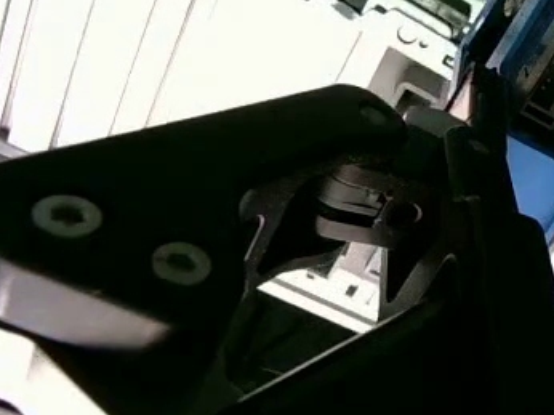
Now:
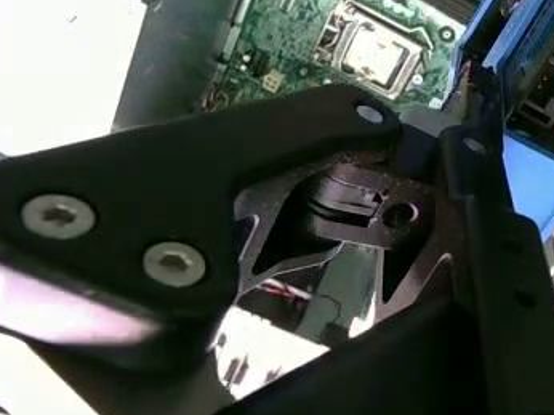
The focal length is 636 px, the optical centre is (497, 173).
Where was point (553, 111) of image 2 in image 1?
moved
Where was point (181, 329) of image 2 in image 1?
on the gripper
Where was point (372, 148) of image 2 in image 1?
on the gripper
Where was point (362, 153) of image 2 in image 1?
on the gripper
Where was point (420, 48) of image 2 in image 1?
out of view
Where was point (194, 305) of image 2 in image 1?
on the gripper
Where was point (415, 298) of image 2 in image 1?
on the gripper
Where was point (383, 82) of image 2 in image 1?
out of view
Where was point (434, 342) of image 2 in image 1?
on the gripper
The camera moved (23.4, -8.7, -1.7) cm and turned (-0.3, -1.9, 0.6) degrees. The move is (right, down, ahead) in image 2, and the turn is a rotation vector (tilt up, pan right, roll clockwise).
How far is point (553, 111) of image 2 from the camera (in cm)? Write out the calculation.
Same point in image 1: it moved, so can't triangulate
Depth ≈ 14.1 cm
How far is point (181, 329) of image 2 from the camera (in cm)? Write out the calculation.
Same point in image 1: it moves with the camera, so can't triangulate
Depth ≈ 6.2 cm
